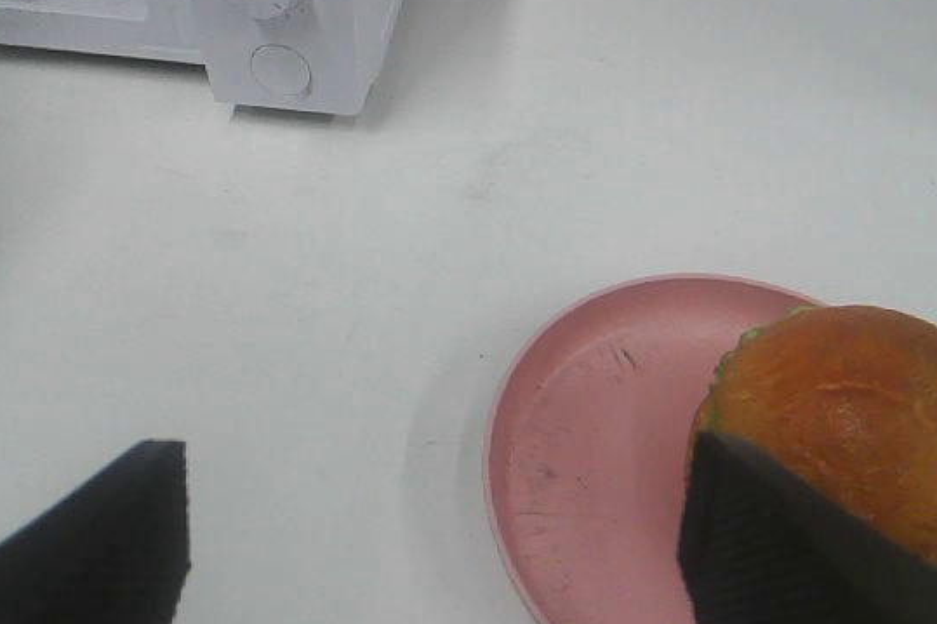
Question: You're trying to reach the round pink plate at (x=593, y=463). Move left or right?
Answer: Right.

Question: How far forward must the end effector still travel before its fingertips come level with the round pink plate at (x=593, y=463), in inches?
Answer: 9in.

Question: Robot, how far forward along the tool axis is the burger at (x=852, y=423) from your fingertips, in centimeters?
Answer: 14cm.

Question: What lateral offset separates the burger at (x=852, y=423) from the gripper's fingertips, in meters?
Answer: 0.14m right.

